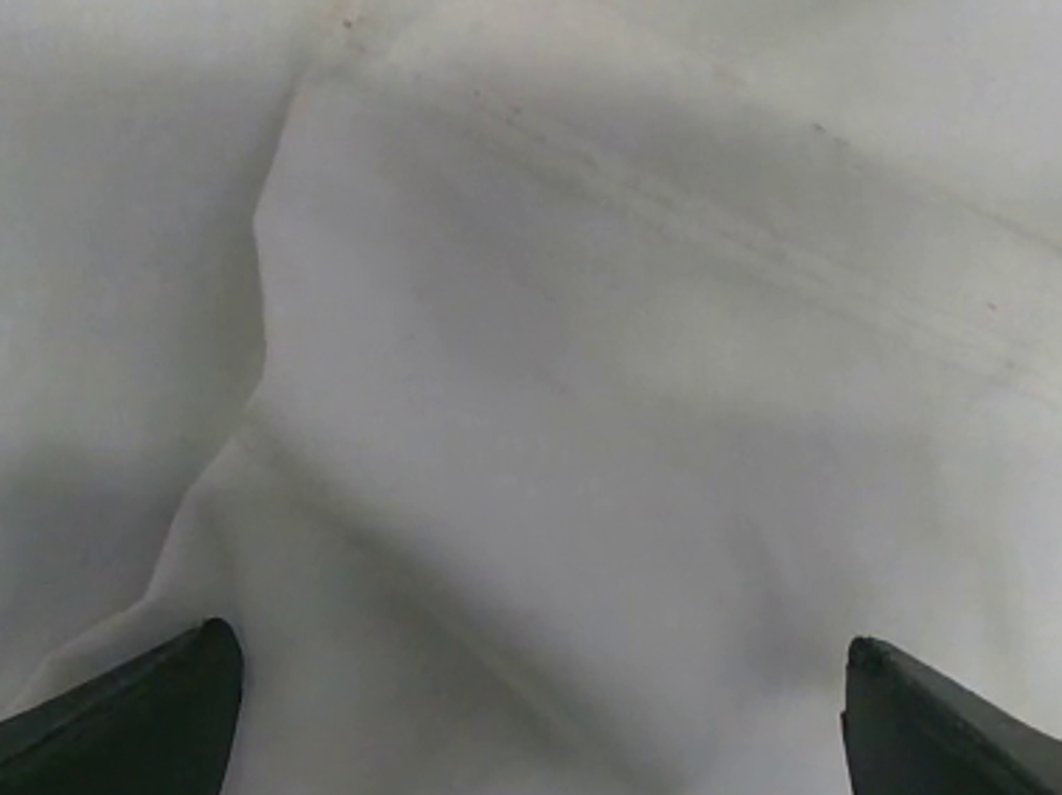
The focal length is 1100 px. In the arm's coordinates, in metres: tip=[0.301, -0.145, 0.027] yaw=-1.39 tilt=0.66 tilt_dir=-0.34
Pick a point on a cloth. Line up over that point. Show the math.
Cloth: at (754, 259)
Going straight down, the gripper lands at: (508, 625)
Offset right in the image ≈ 0.040 m
Offset up in the image ≈ 0.051 m
Image right, in the arm's axes = (cos(yaw), sin(yaw)) = (cos(-1.39), sin(-1.39)) = (0.180, -0.984)
Image up, in the arm's axes = (-sin(yaw), cos(yaw)) = (0.984, 0.180)
Move = offset right * image right + offset up * image up = 0.040 * (0.180, -0.984) + 0.051 * (0.984, 0.180) = (0.057, -0.030) m
Target = tip + move = (0.301, -0.145) + (0.057, -0.030) = (0.358, -0.175) m
Distance to move = sqrt(0.057^2 + (-0.030)^2) = 0.064 m
Already lined up (within 0.02 m)? 0.064 >= 0.02, so no
